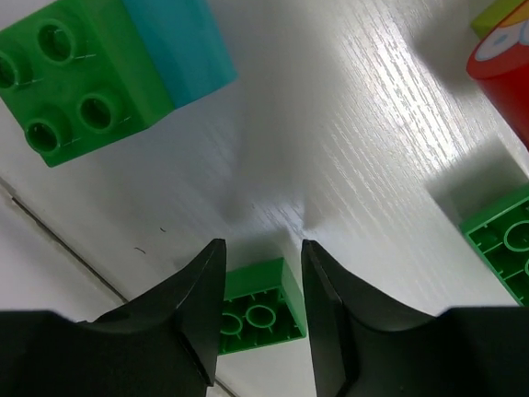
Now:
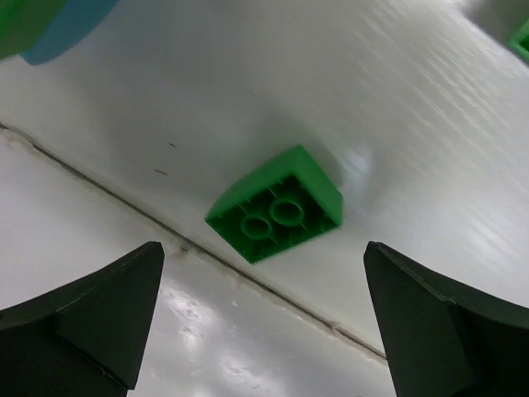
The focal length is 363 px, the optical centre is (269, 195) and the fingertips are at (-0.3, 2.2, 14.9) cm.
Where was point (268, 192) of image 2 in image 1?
[249, 297]
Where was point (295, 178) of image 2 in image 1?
[278, 290]
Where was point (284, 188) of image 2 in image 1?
[265, 296]
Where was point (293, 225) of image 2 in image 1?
[262, 327]
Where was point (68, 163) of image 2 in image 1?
[44, 222]
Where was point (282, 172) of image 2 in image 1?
[268, 284]
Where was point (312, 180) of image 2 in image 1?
[290, 295]
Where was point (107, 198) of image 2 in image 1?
[75, 263]
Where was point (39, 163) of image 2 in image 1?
[14, 217]
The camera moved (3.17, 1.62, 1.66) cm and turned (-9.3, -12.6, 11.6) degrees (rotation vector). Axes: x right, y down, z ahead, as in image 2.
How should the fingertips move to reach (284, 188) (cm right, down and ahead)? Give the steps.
Same point in image 1: (265, 296)
Lens distortion: small
With the camera's turn undone = (265, 296) rotated by (9.3, 12.6, -11.6) degrees = (359, 227)
Shift in x = 359 - 284 = 75 px
Pixels from centre = 359 - 269 = 90 px
Depth = (focal length × move right - pixels from centre × move ahead) / shift = (363 × 3.17 - 90 × 1.66) / 75 = (1150.71 - 149.4) / 75 = 1001.31 / 75 = 13.4 cm
Right of the camera = (x - centre x) × depth / focal length = (284 - 269) × 13.4 / 363 = 0.6 cm
Down from the camera = (y - centre y) × depth / focal length = (188 - 195) × 13.4 / 363 = -0.3 cm
From the fingertips = (right, down, depth) - fingertips = (0.6, -0.3, 13.4) - (-0.3, 2.2, 14.9) = (0.9, -2.5, -1.5) cm
Would closing now pinch that exact spot? no
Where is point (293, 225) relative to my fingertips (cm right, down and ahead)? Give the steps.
Same point in image 1: (262, 327)
Lens distortion: small
With the camera's turn undone = (262, 327) rotated by (9.3, 12.6, -11.6) degrees = (362, 257)
Shift in x = 362 - 293 = 69 px
Pixels from centre = 362 - 269 = 93 px
Depth = (focal length × move right - pixels from centre × move ahead) / shift = (363 × 3.17 - 93 × 1.66) / 69 = (1150.71 - 154.38) / 69 = 996.33 / 69 = 14.4 cm
Right of the camera = (x - centre x) × depth / focal length = (293 - 269) × 14.4 / 363 = 1.0 cm
Down from the camera = (y - centre y) × depth / focal length = (225 - 195) × 14.4 / 363 = 1.2 cm
From the fingertips = (right, down, depth) - fingertips = (1.0, 1.2, 14.4) - (-0.3, 2.2, 14.9) = (1.3, -1.0, -0.5) cm
Would closing now pinch that exact spot? maybe
